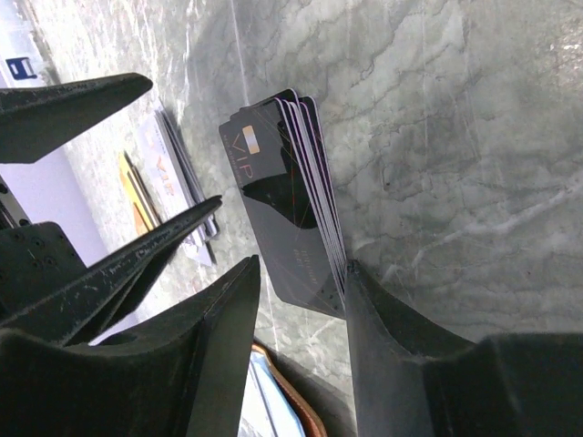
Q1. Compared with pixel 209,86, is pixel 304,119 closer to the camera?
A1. yes

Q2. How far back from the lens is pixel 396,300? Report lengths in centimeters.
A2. about 9.8 cm

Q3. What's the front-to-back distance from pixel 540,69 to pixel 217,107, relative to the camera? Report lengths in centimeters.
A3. about 11.8 cm

